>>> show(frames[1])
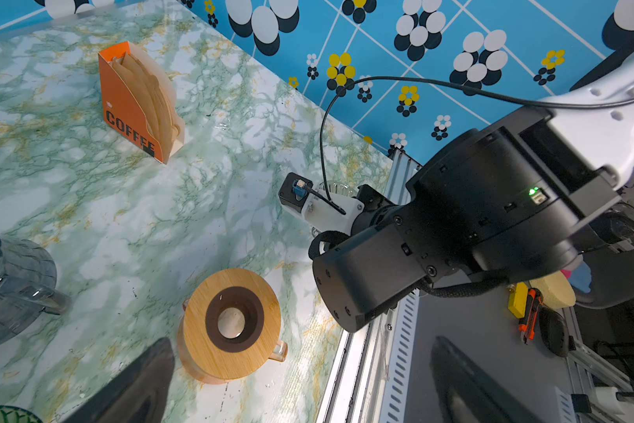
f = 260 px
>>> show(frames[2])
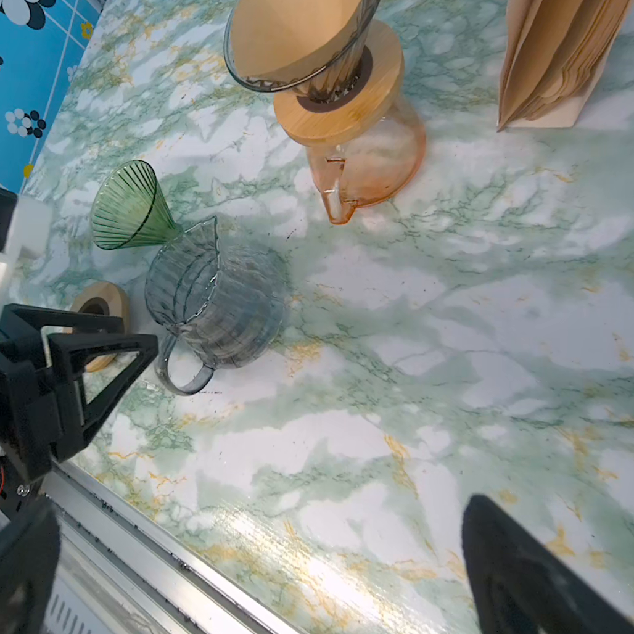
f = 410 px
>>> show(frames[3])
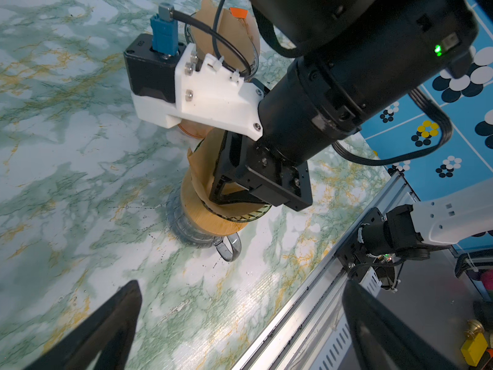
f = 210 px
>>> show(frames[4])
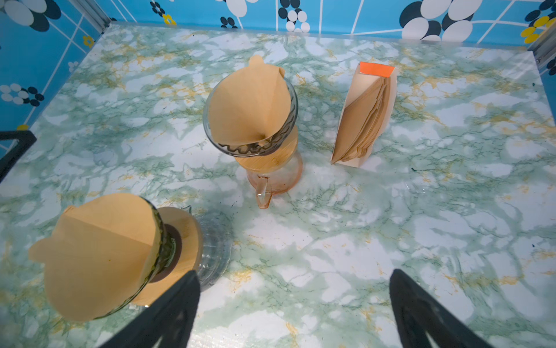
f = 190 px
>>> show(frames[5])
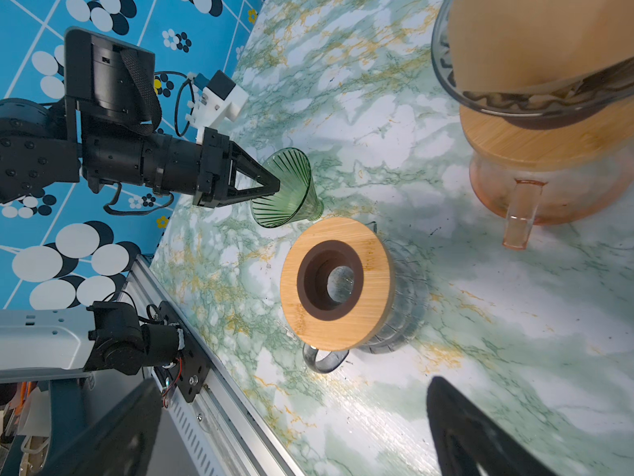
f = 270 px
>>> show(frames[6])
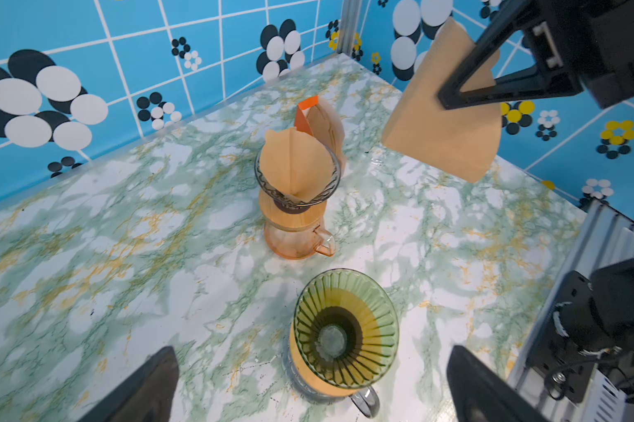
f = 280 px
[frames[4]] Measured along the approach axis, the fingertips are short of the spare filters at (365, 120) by 23.3 cm.
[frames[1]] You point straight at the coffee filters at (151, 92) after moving 21.3 cm left and 4.6 cm up.
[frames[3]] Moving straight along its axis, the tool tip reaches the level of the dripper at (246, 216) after 10.4 cm.
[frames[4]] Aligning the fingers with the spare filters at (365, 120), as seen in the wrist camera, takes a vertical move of 1.6 cm up.
